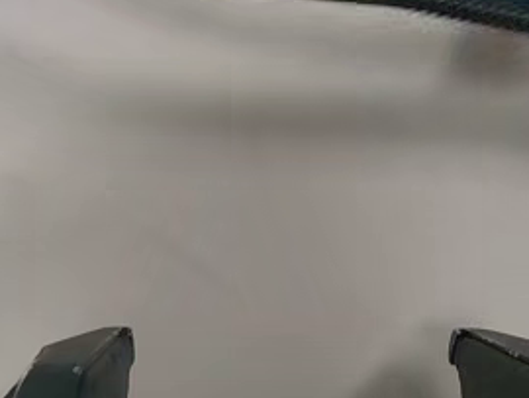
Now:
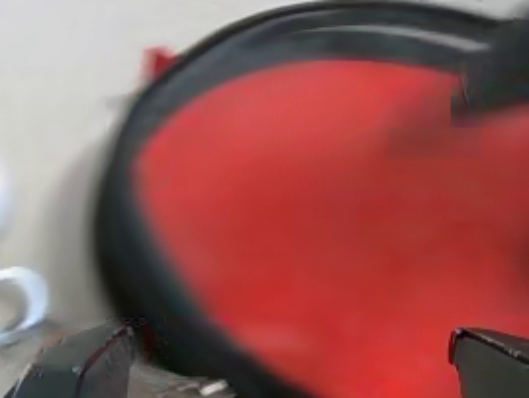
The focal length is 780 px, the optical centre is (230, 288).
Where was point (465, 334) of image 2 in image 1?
on the gripper
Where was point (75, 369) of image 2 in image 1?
on the gripper
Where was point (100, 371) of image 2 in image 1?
on the gripper
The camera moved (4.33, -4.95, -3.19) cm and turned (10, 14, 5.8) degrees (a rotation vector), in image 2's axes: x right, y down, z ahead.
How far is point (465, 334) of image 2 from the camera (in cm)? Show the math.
Same point in image 1: it moves with the camera, so can't triangulate
Depth by eye ≈ 10.9 cm
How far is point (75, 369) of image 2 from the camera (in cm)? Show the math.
Same point in image 1: it moves with the camera, so can't triangulate
Depth by eye ≈ 8.0 cm
